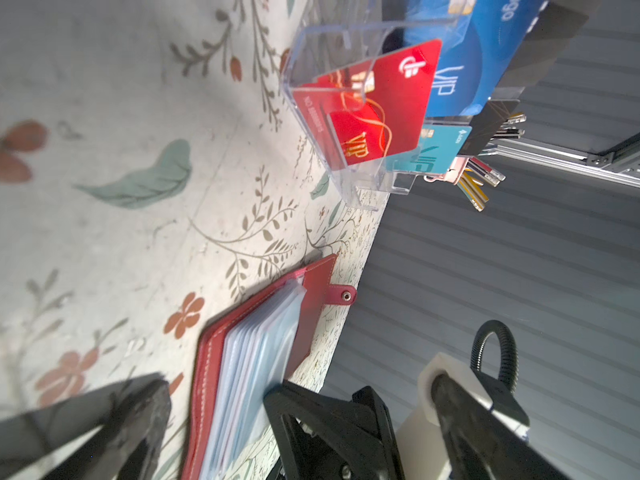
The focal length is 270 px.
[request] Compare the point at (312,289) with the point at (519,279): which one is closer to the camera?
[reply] the point at (312,289)
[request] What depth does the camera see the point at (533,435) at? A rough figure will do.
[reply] around 656 mm
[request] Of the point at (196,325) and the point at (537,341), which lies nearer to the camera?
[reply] the point at (196,325)
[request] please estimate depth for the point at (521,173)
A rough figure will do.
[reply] around 730 mm
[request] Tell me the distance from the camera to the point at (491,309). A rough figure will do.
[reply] around 704 mm
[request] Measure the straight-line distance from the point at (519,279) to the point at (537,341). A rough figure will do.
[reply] around 141 mm
